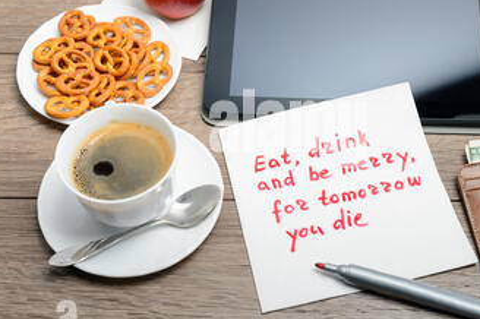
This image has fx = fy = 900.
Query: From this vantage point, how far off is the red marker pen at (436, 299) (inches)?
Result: 24.6 in
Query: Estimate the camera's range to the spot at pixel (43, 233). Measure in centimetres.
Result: 64.9 cm
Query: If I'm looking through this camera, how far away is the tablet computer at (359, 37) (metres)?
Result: 0.746 m
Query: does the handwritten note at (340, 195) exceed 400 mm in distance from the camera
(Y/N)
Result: Y
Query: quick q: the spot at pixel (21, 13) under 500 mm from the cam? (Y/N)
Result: N
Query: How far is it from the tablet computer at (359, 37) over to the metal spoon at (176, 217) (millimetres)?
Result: 220 mm
